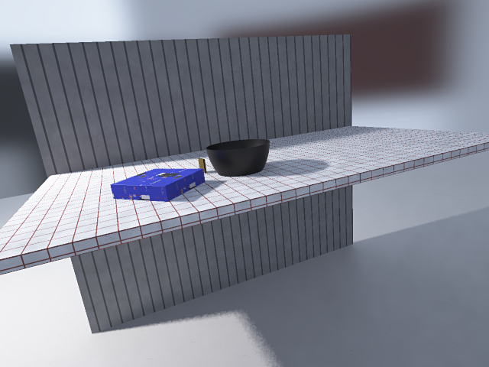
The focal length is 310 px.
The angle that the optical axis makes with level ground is 15 deg.
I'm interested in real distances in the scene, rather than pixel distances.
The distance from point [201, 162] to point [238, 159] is 0.186 m.
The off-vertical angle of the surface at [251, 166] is 23 deg.
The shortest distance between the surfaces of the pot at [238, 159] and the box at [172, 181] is 0.052 m.
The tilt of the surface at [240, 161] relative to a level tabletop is 73 deg.
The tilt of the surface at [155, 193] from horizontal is 90 deg.
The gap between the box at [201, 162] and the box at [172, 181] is 0.101 m.
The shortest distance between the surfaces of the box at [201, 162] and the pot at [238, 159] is 0.020 m.
